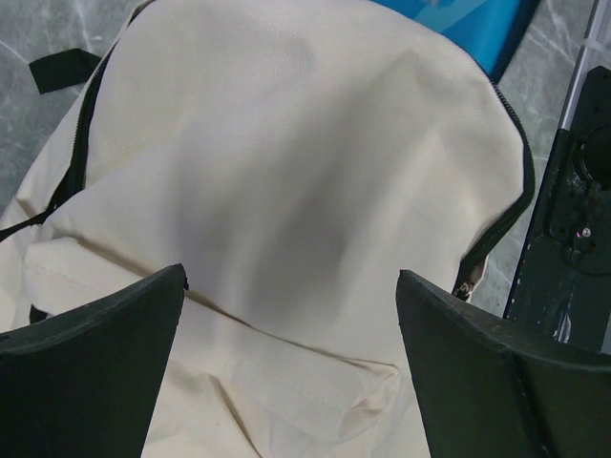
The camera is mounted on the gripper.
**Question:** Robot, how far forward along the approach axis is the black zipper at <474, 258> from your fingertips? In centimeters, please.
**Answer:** 4.4

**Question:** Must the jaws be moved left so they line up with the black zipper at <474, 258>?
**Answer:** No.

